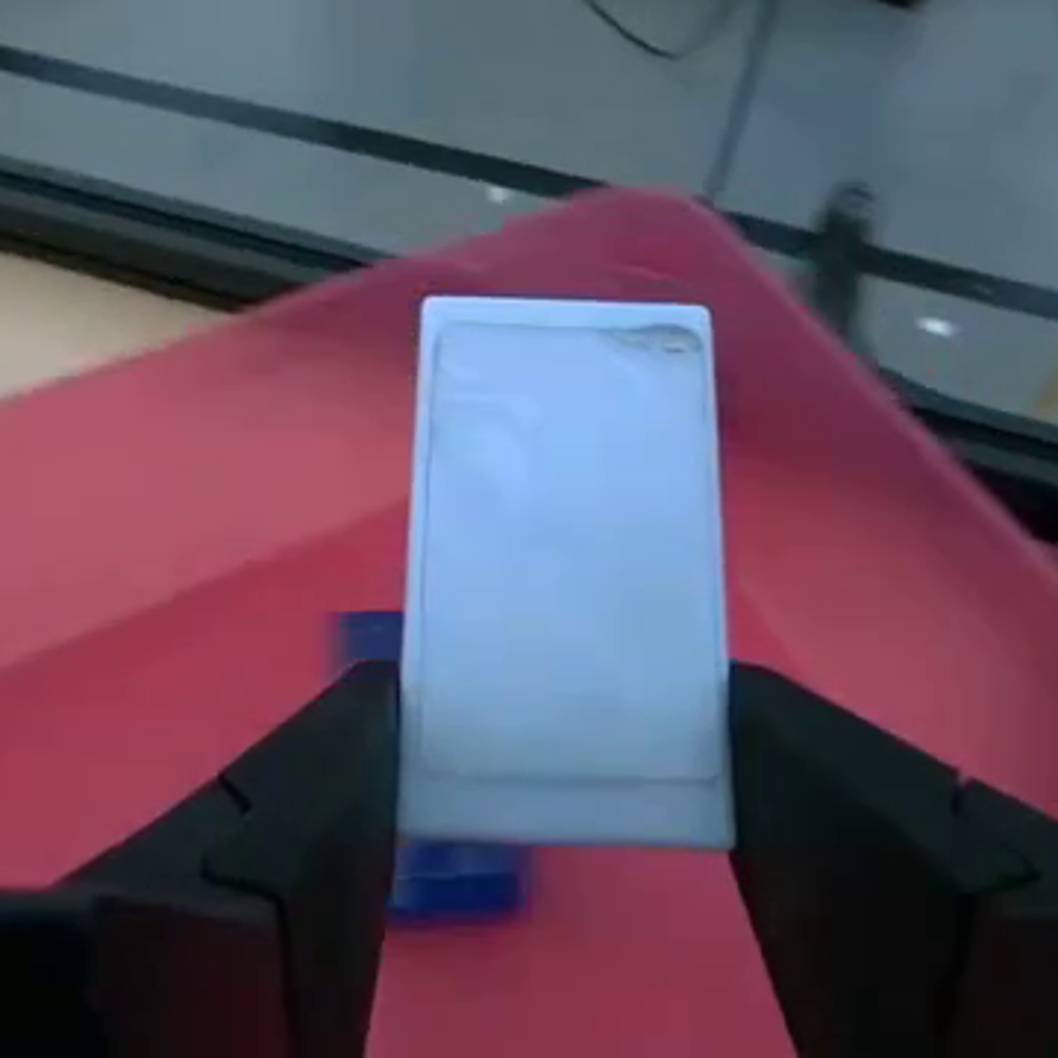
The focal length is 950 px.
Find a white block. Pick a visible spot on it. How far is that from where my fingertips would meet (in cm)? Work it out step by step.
Where the fingertips would meet: pixel (553, 693), depth ≈ 10.9 cm
White block: pixel (565, 574), depth ≈ 10.0 cm
Forward = object depth − fingertip depth = 10.0 − 10.9 = -0.9 cm
Right of the fingertips ≈ 0.0 cm
Down from the fingertips ≈ -1.4 cm
Total distance = √(forward² + right² + down²) = √((-0.9)² + 0.0² + (-1.4)²) = 1.7 cm
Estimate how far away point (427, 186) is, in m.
1.601
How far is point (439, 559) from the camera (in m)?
0.101
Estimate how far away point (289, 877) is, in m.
0.061
